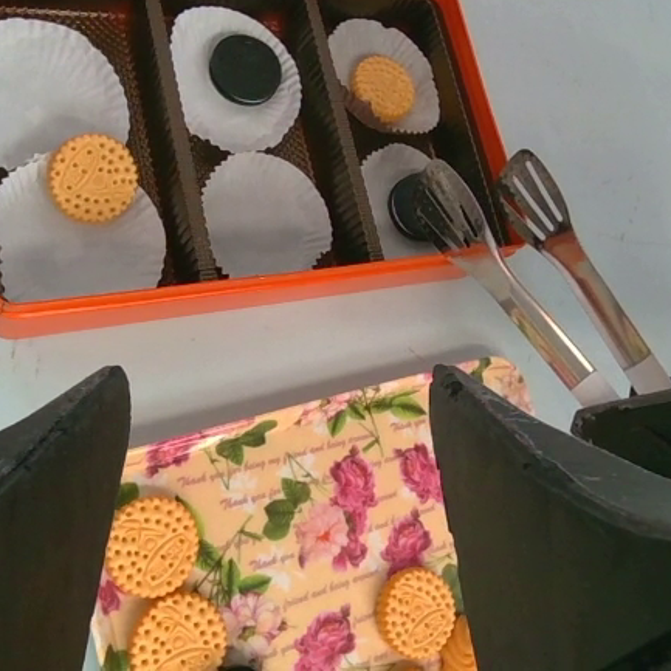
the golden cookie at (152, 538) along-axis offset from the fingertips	3.8 cm
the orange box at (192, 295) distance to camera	32.8 cm
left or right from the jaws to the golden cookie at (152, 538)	left
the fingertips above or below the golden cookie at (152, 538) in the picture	above
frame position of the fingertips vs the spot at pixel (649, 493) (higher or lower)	higher
